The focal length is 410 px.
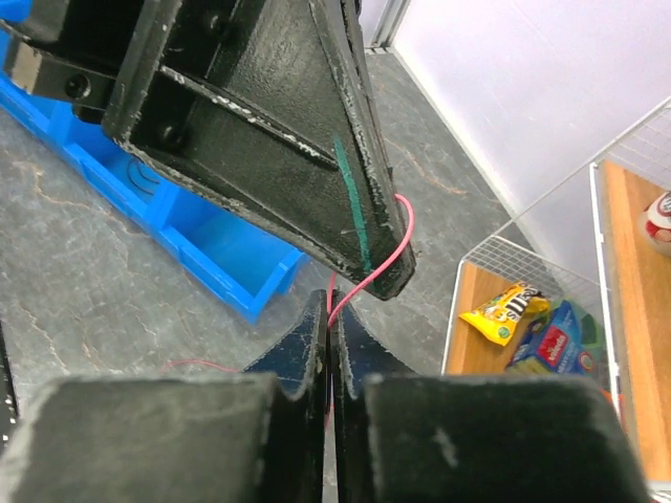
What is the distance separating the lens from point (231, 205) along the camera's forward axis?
108 millimetres

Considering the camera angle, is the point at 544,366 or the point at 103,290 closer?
the point at 103,290

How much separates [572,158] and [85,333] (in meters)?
0.68

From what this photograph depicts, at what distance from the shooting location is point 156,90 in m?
0.10

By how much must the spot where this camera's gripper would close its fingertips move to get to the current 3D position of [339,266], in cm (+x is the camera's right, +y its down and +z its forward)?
(0.4, -1.4, -4.0)

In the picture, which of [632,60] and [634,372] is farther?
[632,60]

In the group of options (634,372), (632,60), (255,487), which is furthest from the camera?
(632,60)

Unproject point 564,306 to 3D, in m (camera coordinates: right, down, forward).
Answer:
(0.298, 0.070, 0.524)

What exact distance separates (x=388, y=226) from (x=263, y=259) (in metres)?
0.42

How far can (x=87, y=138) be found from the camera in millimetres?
475

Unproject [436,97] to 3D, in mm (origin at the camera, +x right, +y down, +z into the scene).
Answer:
(197, -295, 782)

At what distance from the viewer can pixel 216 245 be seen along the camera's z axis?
506 millimetres

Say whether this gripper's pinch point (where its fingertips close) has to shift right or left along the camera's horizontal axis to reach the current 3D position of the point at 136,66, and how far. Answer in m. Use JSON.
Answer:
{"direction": "left", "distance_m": 0.045}

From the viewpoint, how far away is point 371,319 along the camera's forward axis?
524 mm

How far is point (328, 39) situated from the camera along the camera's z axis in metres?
0.09

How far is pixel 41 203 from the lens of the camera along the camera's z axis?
0.47m

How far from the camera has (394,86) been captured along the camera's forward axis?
769mm

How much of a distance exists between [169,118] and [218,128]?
1.3 cm

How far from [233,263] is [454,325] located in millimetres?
298

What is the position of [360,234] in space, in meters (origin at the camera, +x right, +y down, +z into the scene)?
(0.007, -0.005, 0.106)

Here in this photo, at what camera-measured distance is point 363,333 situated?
0.339 feet

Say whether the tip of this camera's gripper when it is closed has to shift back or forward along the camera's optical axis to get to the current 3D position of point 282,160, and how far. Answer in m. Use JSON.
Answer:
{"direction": "back", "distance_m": 0.041}

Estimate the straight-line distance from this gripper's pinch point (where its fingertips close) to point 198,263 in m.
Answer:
0.32

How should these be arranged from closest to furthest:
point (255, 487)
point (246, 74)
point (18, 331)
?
point (255, 487) → point (246, 74) → point (18, 331)

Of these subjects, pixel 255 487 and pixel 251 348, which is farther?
pixel 251 348

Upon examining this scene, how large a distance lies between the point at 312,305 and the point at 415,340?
16.73 inches

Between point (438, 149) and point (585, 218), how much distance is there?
0.26 m
